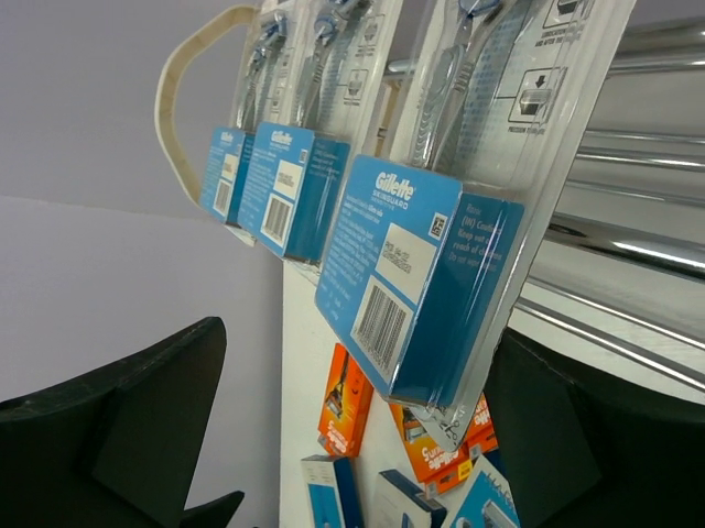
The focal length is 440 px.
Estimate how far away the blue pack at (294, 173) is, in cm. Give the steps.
Physical span ≈ 7.1 cm
Opposite edges: (275, 253), (306, 129)
Span in the image = sqrt((306 - 275)^2 + (253 - 129)^2) = 128 px
Distance = focal length * physical span / span in the image = 440 * 7.1 / 128 = 24.4 cm
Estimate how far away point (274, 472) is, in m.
1.010
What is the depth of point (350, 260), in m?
0.175
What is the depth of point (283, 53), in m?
0.314
